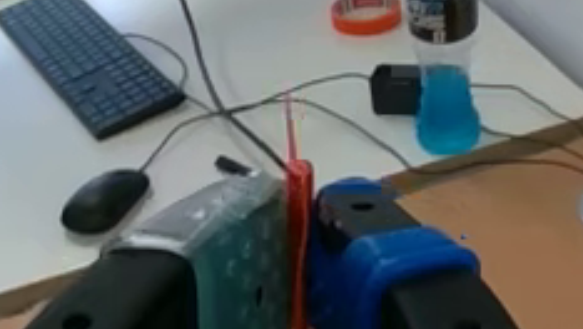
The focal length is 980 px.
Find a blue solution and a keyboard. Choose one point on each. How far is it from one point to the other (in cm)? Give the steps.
Blue solution: pixel (449, 123), depth ≈ 102.6 cm
Keyboard: pixel (85, 61), depth ≈ 122.9 cm
Difference across the image ≈ 45.7 cm
Depth difference = 122.9 − 102.6 = 20.3 cm
Distance = √(difference across the image² + depth difference²) = √(45.7² + 20.3²) = 50.0 cm
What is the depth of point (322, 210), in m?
0.120
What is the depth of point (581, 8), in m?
1.103
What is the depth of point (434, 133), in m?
1.034
